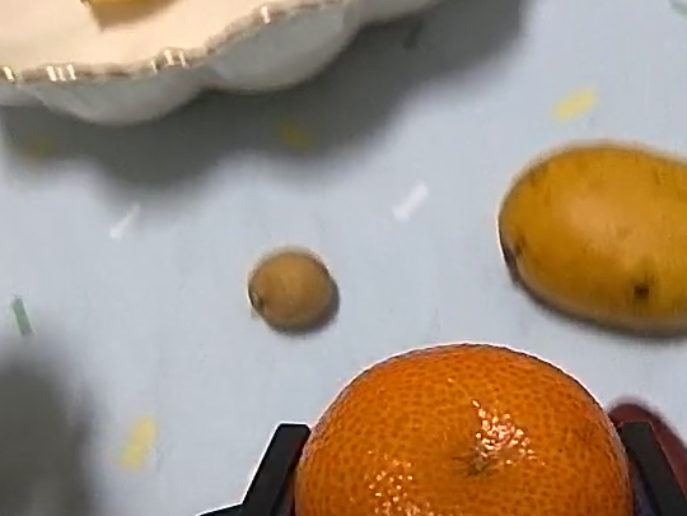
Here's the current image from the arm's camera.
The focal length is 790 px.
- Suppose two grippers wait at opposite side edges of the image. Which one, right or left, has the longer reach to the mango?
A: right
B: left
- B: left
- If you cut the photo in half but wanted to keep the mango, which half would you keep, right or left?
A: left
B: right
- B: right
